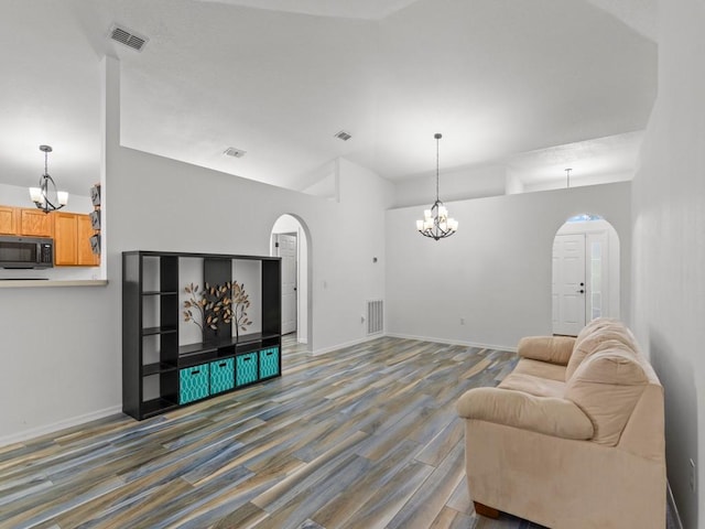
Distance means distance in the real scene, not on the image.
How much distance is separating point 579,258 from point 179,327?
7968mm

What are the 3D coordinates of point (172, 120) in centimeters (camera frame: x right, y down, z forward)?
(-220, -175, 432)

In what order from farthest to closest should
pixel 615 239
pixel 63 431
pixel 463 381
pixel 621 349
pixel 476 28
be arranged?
pixel 615 239
pixel 463 381
pixel 476 28
pixel 63 431
pixel 621 349

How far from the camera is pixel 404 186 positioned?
7703mm

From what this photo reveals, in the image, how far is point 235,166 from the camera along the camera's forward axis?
5715mm

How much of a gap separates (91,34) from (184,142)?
5.53 feet

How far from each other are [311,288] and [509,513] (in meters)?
4.29

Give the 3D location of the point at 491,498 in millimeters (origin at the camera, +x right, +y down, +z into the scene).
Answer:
(757, 1272, 1927)

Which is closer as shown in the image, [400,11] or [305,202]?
[400,11]

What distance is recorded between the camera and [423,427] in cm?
311

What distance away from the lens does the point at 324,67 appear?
13.6ft

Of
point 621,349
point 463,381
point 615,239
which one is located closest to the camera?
point 621,349

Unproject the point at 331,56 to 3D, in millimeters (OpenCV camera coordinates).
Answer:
(-244, -2355, 4020)

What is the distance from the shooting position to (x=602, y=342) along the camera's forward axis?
2408 millimetres

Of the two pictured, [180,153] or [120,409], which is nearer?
[120,409]

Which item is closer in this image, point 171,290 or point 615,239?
point 171,290

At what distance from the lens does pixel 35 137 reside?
14.1 ft

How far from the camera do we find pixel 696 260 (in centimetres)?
158

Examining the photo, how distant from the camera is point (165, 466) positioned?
2480 millimetres

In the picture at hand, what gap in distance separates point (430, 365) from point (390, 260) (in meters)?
2.81

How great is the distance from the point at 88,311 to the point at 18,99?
7.72 ft

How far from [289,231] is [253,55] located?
3.72 meters

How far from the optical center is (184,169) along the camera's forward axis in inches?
156
